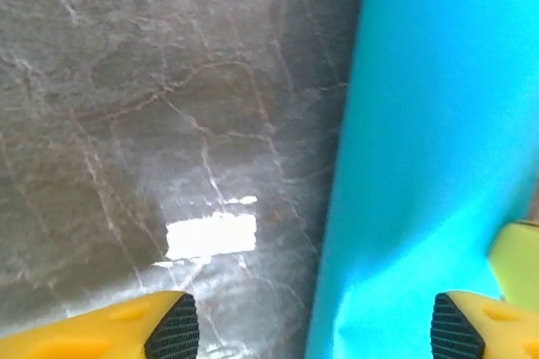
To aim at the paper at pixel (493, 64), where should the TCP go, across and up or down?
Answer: 1.8 in to the right / 1.4 in up
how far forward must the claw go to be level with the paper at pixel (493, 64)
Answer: 1.9 in
